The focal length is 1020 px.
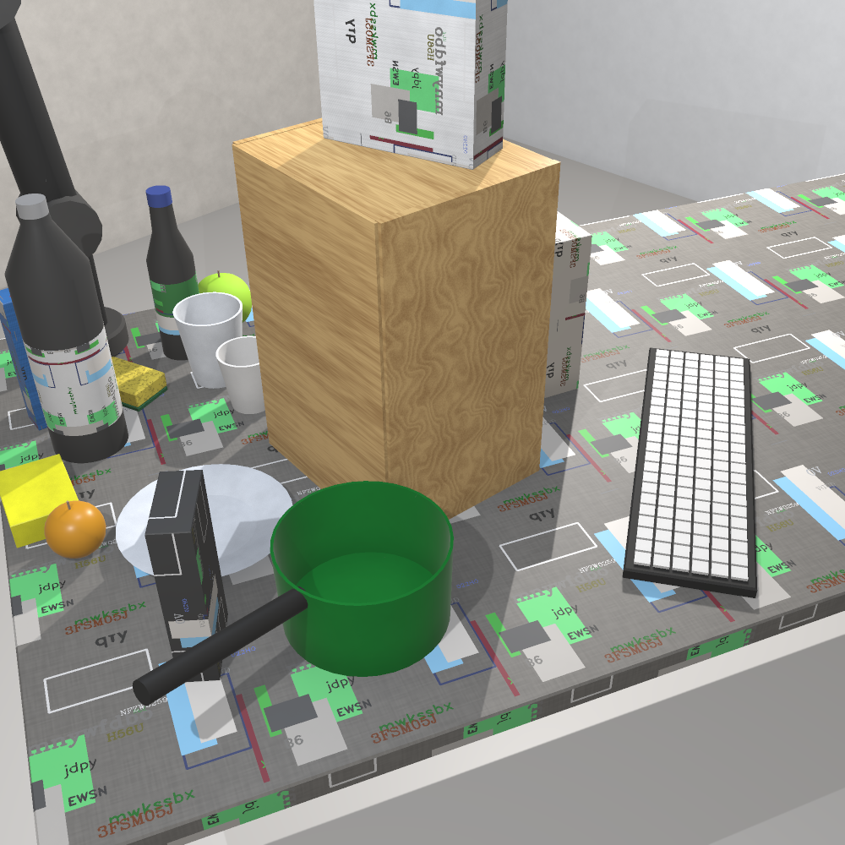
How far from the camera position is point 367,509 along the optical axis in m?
1.035

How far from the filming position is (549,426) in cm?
124.9

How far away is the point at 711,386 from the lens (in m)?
1.287

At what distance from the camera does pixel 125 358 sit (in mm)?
1387

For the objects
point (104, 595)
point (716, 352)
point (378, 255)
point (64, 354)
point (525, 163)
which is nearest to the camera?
point (378, 255)

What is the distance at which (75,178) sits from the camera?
3511 millimetres

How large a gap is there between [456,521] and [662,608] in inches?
9.33

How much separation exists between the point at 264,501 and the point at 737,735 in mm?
1266

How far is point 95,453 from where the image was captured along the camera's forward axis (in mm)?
1198

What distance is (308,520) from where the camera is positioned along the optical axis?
39.81 inches

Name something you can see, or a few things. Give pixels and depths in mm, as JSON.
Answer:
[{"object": "bottle", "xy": [64, 337], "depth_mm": 1104}]

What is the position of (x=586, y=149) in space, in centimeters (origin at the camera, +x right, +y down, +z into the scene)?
(68.4, -114.3, 428.2)

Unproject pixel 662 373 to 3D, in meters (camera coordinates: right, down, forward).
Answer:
(0.307, -0.062, 1.310)

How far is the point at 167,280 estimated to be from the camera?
131.1 cm

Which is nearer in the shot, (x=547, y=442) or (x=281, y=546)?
(x=281, y=546)

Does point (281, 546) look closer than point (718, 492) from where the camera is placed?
Yes

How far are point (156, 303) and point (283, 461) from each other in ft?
1.012

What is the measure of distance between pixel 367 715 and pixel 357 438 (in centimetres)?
27.7
